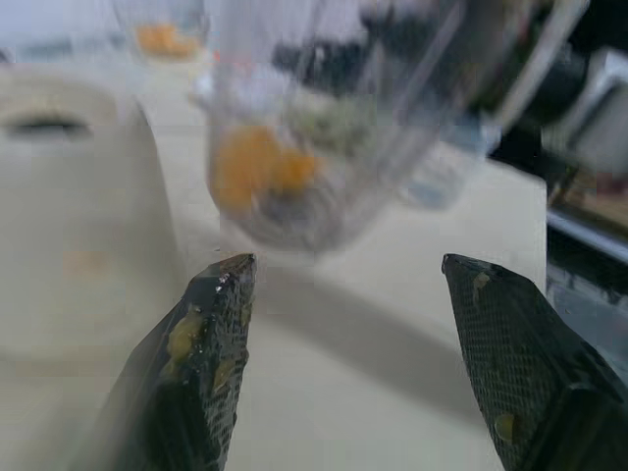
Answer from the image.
How far from the camera would you say point [177, 354] is? A rough figure will do. Answer: 60 mm
At what distance from the camera does point [161, 36] appear? A rough figure will do. Answer: 699 mm
Find the distance between point [503, 399] and the camera. A rough figure will do. Answer: 72 mm
Estimate how far from the lens point [136, 113] is. A rough figure will do. Answer: 237 mm
How far away from the viewer does point [142, 128] sit? A rough figure will do. Answer: 229 mm
What is the distance between the camera and point [461, 257]? A rough figure will do. Answer: 97 mm
Where along the depth axis is point [574, 385], counting from the camera? A rough figure will do. Answer: 57 mm
